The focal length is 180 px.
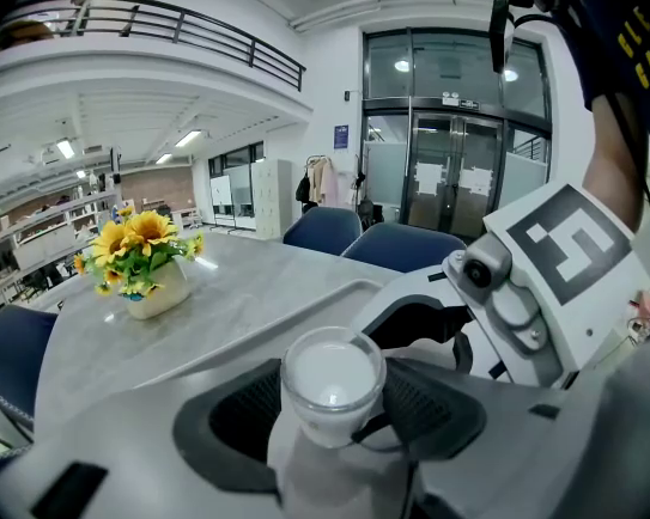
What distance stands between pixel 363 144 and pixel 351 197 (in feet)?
4.144

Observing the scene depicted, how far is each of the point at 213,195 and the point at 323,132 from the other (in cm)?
416.7

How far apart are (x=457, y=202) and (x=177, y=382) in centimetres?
388.0

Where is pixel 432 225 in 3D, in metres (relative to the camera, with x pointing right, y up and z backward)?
(2.066, 0.688, -3.158)

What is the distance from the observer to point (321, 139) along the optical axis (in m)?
3.400

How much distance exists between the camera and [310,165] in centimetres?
323.0

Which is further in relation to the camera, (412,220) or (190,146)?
(190,146)

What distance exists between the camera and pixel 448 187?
2804mm

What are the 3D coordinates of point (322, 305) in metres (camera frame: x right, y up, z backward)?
(-0.004, -0.067, -0.257)

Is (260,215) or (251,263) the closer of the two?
(251,263)

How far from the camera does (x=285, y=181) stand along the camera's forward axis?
3909mm

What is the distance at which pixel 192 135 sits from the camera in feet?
10.058

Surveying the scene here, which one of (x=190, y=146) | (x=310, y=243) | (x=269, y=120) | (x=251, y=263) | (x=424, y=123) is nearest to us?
(x=251, y=263)

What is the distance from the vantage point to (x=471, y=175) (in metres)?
2.528

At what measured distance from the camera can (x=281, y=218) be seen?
4.080 m

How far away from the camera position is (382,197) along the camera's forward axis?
11.454 feet

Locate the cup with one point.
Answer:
(330, 383)

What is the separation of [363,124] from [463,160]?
2.010 m
